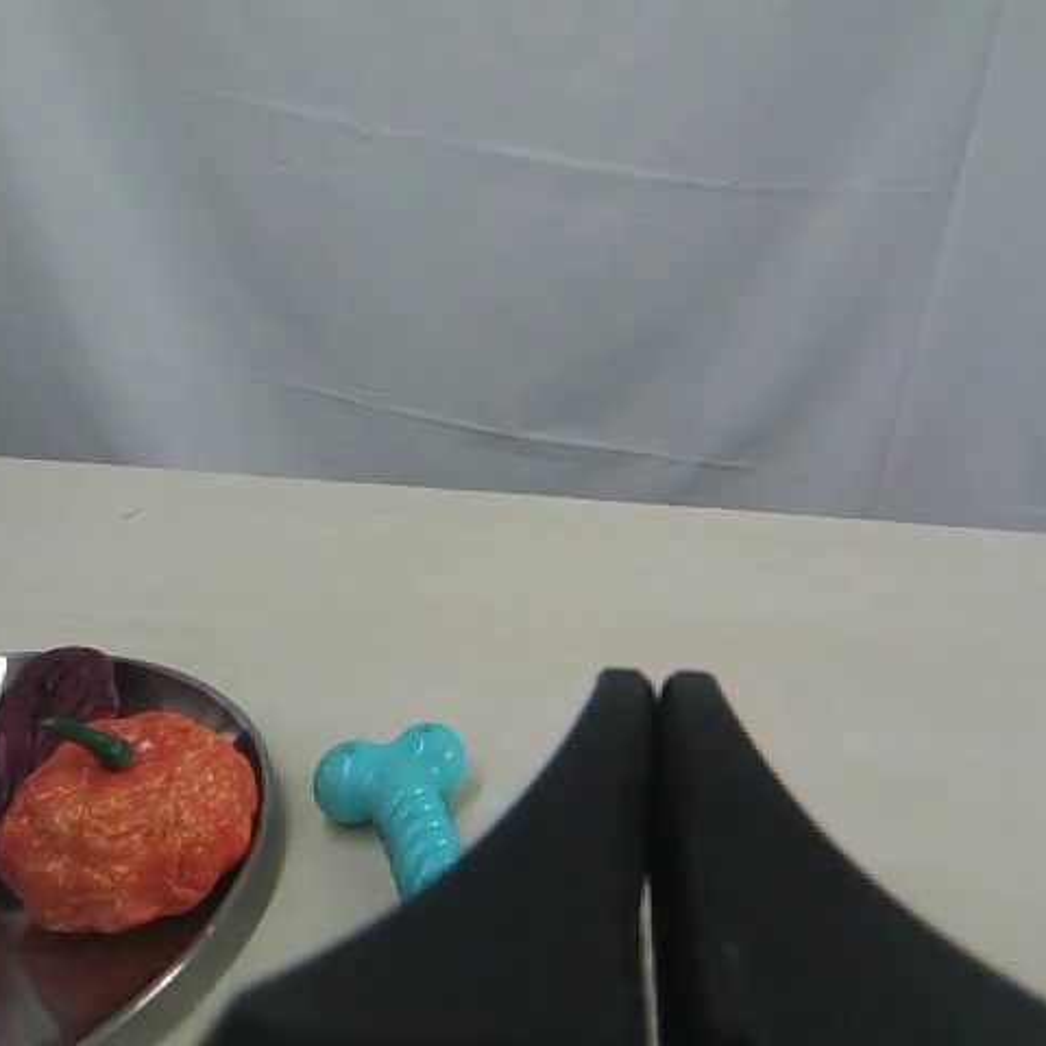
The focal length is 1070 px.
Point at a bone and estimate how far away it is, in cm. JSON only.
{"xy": [393, 794], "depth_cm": 40.5}
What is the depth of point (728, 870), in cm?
7.6
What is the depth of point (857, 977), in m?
0.062
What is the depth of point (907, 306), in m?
1.019
